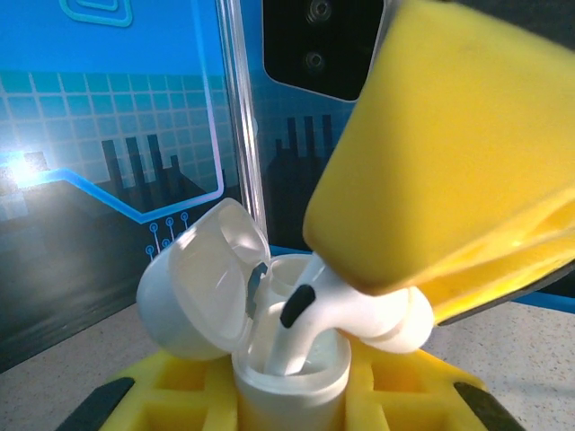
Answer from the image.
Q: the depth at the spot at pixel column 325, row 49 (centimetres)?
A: ~12.5 cm
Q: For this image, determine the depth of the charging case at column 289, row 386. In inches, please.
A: ~2.4 in
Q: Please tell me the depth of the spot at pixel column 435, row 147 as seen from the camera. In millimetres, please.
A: ~41 mm
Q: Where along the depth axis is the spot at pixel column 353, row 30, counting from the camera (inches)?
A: ~4.7 in
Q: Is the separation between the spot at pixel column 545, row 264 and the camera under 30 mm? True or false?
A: False
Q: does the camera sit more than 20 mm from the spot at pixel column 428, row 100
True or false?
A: True
